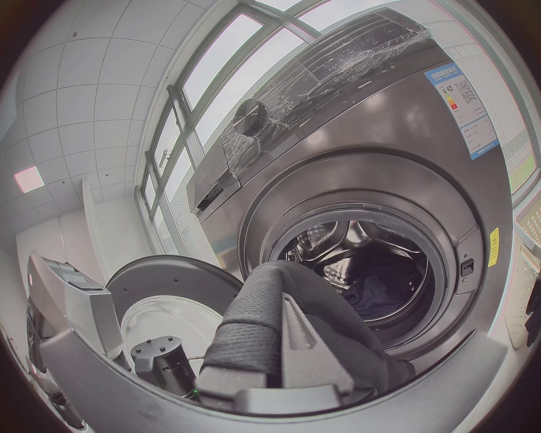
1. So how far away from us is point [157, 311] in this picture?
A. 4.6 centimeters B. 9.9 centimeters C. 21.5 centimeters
C
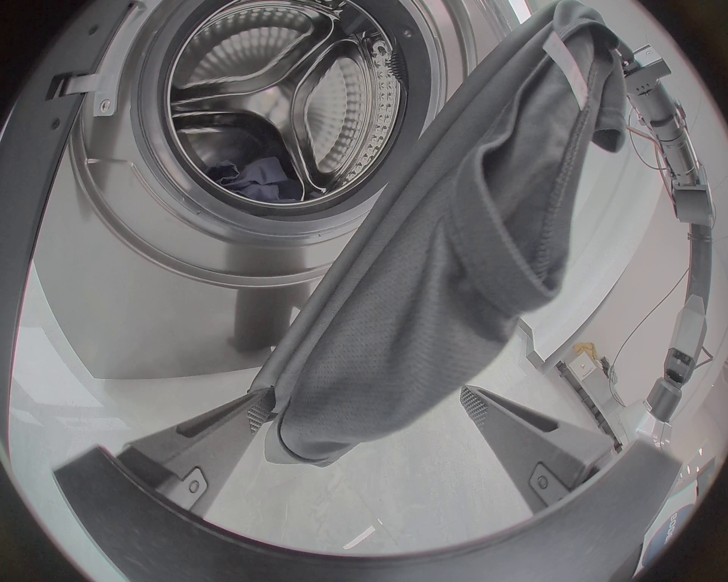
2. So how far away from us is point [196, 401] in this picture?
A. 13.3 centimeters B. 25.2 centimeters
B
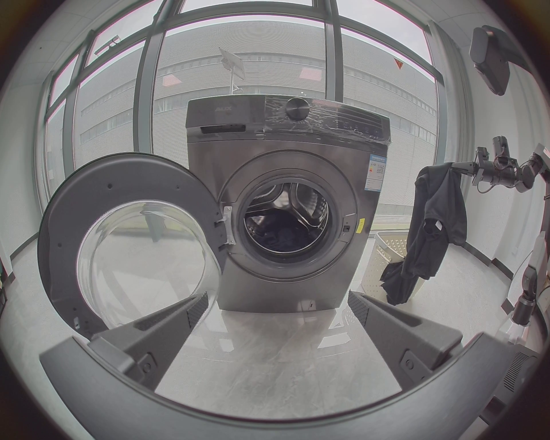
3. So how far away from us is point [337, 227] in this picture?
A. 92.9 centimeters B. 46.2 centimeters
B
